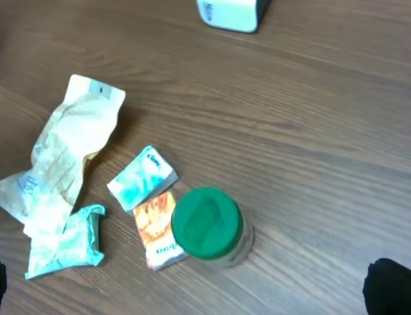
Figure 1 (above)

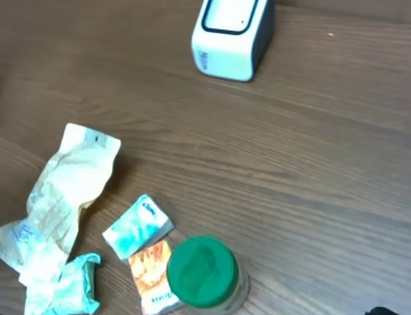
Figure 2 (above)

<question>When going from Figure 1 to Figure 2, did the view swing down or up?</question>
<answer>up</answer>
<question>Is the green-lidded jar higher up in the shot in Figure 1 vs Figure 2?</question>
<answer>yes</answer>
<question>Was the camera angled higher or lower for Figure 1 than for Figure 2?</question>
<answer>lower</answer>
